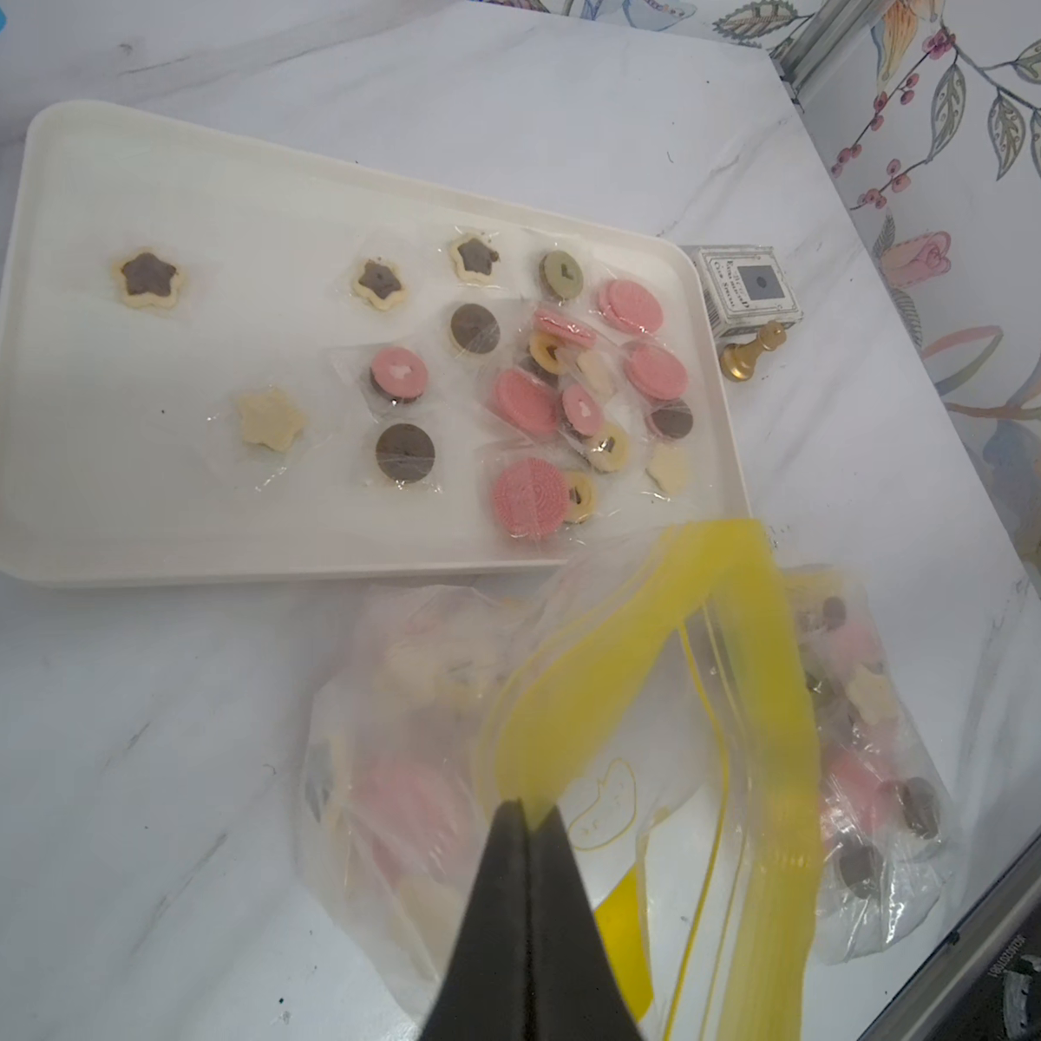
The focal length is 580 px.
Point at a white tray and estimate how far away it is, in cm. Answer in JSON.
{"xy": [101, 500], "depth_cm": 25.2}
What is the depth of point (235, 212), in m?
0.316
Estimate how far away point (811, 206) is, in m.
0.561
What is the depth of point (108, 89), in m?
0.313
